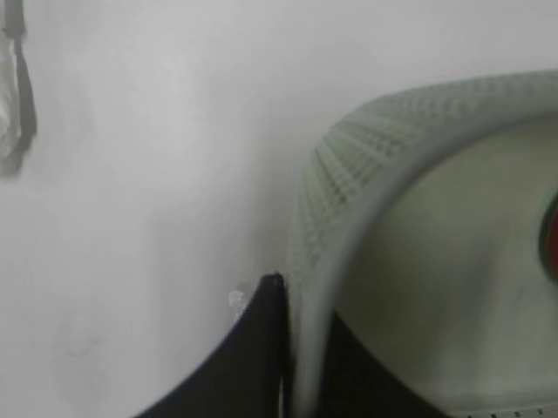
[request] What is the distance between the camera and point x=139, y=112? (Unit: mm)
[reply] 193 millimetres
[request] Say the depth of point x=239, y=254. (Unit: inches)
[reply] 8.3 inches
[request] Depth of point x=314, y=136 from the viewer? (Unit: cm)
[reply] 20.0 centimetres
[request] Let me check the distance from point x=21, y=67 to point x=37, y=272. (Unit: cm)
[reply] 9.3 centimetres
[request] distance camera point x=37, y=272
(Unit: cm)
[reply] 20.5 centimetres
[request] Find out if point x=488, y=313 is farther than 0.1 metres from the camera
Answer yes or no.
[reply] yes
